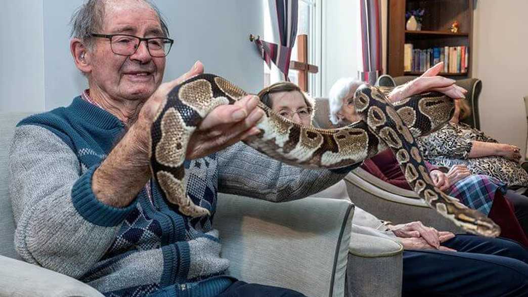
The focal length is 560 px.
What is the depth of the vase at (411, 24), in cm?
632.8
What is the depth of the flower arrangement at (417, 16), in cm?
646.1
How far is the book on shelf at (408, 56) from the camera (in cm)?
634.8
